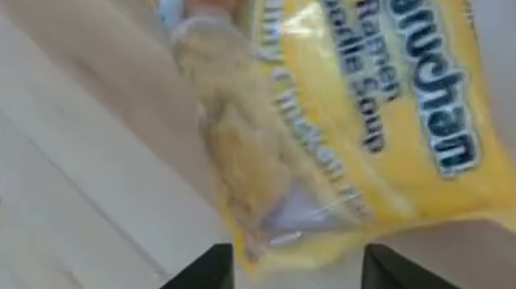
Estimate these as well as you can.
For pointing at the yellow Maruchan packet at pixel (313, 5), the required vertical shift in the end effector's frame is up.
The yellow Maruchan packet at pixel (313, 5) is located 10.4 centimetres from the end effector's fingertips.
